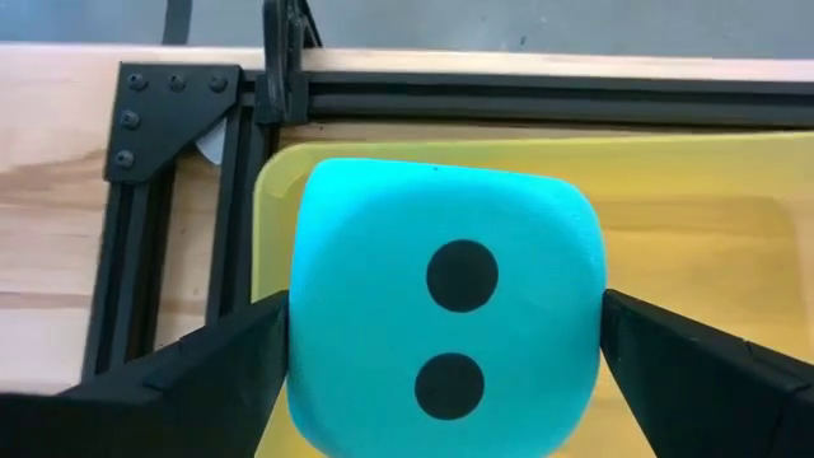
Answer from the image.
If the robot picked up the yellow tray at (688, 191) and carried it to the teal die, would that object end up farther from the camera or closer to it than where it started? closer
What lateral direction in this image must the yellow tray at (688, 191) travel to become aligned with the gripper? left
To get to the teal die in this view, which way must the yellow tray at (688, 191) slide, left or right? left
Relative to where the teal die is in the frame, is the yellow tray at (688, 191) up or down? up
